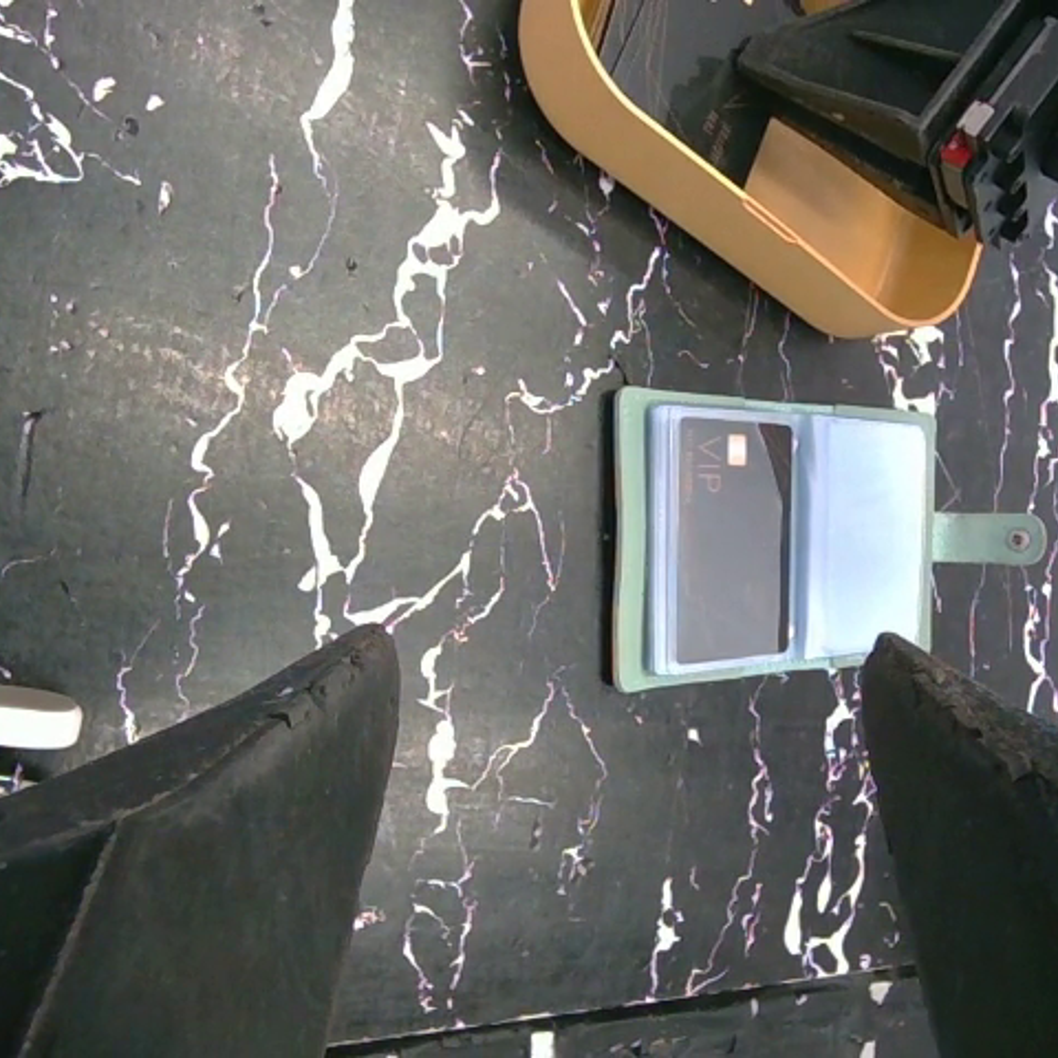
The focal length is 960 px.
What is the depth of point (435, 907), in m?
0.297
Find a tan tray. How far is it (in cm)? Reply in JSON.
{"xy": [882, 258], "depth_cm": 38.8}
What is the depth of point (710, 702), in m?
0.355
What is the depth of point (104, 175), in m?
0.242
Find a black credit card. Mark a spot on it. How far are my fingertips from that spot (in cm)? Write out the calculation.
Where the fingertips would meet: pixel (626, 652), depth ≈ 14.9 cm
Black credit card: pixel (732, 463), depth ≈ 34.2 cm
Ahead = object depth − fingertip depth = 34.2 − 14.9 = 19.3 cm
Right of the fingertips ≈ 3.5 cm
Down from the fingertips ≈ -4.4 cm
Total distance = √(ahead² + right² + down²) = √(19.3² + 3.5² + (-4.4)²) = 20.1 cm
